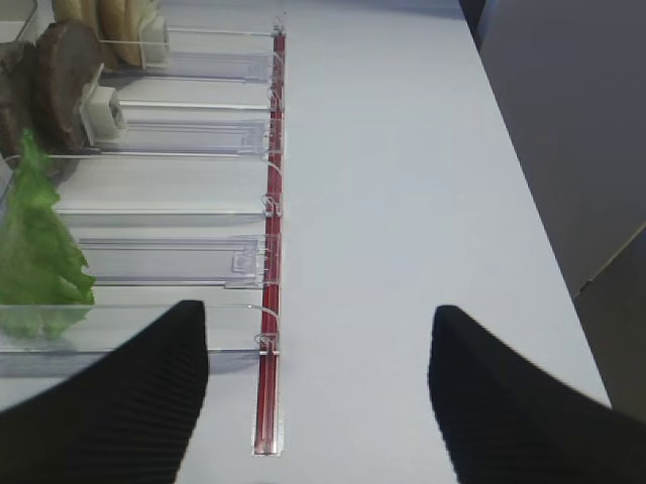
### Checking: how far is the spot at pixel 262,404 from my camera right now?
Seen from the camera, the spot at pixel 262,404 lies at a depth of 27.8 cm.

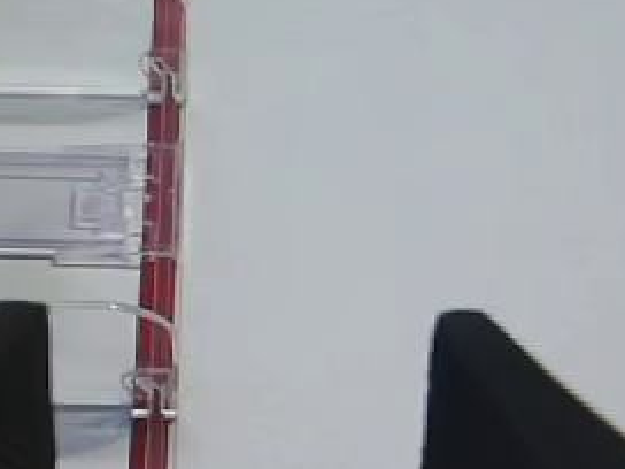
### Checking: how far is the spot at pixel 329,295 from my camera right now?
Seen from the camera, the spot at pixel 329,295 lies at a depth of 32.6 cm.

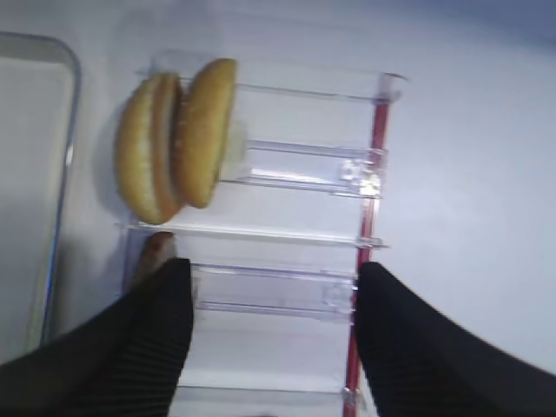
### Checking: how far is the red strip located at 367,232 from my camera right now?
Seen from the camera, the red strip located at 367,232 lies at a depth of 33.3 cm.

